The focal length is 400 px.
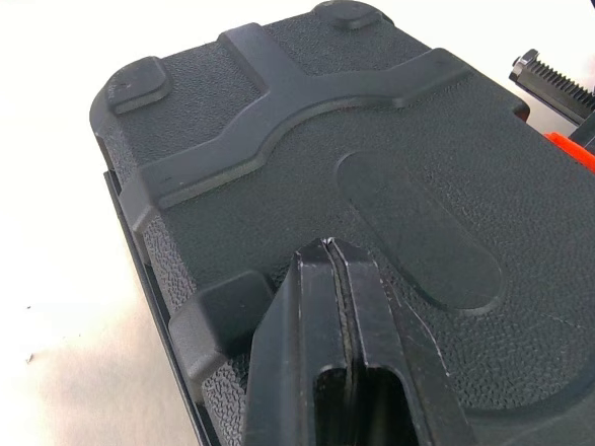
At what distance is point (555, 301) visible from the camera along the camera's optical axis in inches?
4.28

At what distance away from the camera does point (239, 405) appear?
9.8cm

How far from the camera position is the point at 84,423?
0.114 metres

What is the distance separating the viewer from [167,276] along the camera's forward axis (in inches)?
4.91

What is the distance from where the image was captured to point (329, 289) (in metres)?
0.074

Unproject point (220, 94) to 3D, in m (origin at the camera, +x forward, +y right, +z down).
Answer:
(0.156, -0.030, -0.050)

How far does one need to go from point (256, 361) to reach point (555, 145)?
145 millimetres

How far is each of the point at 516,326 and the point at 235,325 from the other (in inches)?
2.90

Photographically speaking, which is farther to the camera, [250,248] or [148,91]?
[148,91]

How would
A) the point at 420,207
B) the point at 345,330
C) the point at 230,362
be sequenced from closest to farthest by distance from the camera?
the point at 345,330 < the point at 230,362 < the point at 420,207

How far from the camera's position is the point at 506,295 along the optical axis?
109 mm

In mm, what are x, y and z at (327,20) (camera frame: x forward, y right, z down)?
(180, 14, -91)

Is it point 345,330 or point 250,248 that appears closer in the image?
point 345,330

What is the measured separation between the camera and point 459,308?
0.105m

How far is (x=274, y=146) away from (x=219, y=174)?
2.1cm

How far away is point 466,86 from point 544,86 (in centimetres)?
5.9

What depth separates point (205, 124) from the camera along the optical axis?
15.5 cm

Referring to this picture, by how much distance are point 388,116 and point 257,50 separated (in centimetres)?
6.5

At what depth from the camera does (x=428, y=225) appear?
12.3 centimetres

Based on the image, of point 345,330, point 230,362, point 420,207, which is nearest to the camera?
point 345,330

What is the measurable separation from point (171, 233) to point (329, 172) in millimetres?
57

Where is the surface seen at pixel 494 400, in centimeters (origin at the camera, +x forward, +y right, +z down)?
(9.3, 4.7, 4.3)

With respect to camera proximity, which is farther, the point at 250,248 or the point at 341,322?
the point at 250,248
